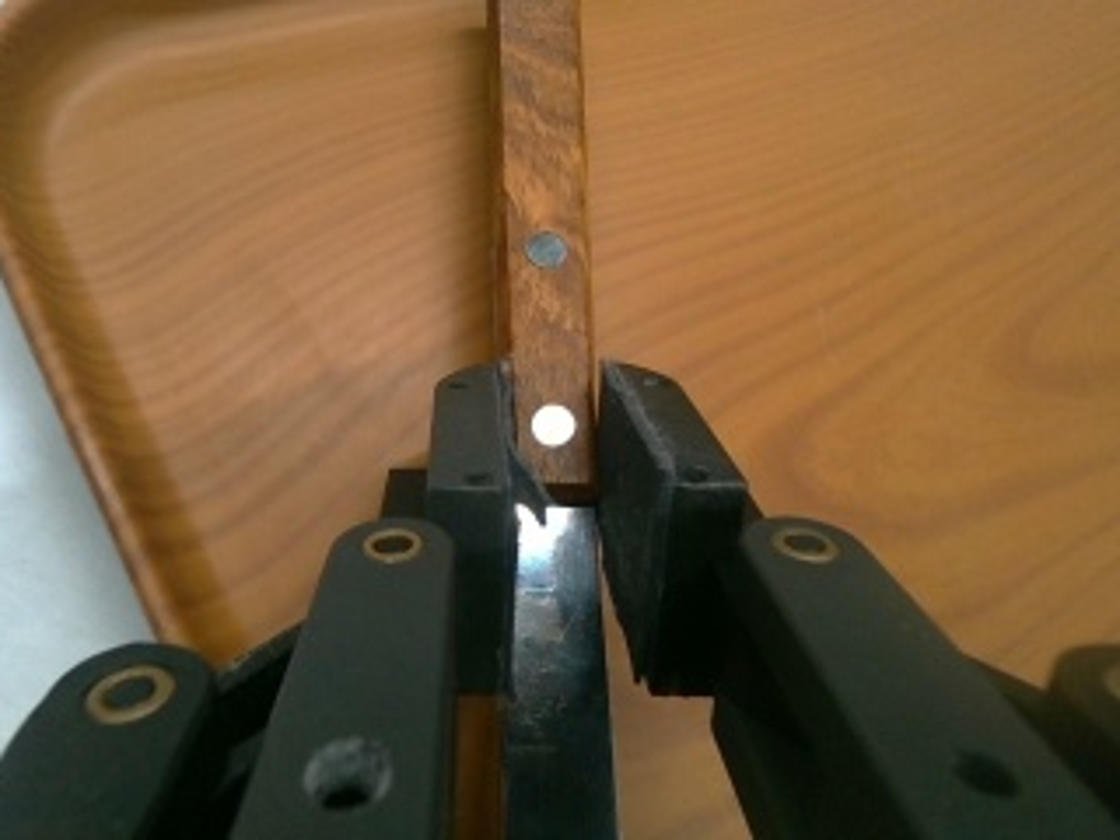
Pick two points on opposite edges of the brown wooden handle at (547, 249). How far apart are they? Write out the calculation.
True size ≈ 1.2 cm
Edges: (494, 251), (584, 248)
Apparent size = √((584 - 494)² + (251 - 248)²) = 90 px
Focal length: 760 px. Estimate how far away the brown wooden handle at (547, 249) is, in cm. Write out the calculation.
Depth = focal length × true size / apparent size = 760 × 1.2 / 90 = 10.1 cm
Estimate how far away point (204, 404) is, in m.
0.109
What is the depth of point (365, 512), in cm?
11.2
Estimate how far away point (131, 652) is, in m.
0.062
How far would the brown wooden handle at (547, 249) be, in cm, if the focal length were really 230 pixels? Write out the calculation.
Depth = focal length × true size / apparent size = 230 × 1.2 / 90 = 3.1 cm
